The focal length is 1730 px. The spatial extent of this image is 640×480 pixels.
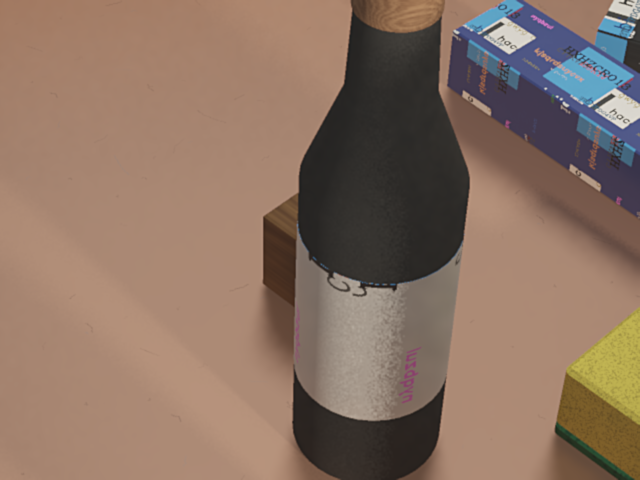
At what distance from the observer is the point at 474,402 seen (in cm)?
71.2

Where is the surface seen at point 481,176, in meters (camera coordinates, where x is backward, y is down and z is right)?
(-0.808, -0.030, 0.075)

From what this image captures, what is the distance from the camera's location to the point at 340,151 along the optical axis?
0.577 m

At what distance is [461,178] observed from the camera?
0.593m

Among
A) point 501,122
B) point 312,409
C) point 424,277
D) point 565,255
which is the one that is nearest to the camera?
point 424,277

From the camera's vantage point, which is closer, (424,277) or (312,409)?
(424,277)

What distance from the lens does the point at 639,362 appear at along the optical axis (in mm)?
676

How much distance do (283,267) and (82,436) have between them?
0.112 metres

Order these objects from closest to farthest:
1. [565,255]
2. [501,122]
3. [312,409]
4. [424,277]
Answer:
[424,277]
[312,409]
[565,255]
[501,122]

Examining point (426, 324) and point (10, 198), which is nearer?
point (426, 324)

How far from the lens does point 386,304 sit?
0.607 m

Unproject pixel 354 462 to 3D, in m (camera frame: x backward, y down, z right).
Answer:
(-0.672, 0.087, 0.013)

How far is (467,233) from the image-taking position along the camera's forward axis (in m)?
0.781

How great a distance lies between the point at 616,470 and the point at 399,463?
0.283 feet

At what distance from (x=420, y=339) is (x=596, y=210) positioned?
197 mm

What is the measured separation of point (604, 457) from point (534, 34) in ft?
0.760

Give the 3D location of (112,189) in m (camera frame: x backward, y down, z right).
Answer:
(-0.795, -0.023, -0.095)

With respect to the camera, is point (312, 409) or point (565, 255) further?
point (565, 255)

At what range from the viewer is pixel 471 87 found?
0.837 meters

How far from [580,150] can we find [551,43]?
5.8 centimetres

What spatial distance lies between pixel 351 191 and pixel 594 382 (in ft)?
0.489

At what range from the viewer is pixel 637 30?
847 millimetres

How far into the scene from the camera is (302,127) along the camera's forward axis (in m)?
0.829
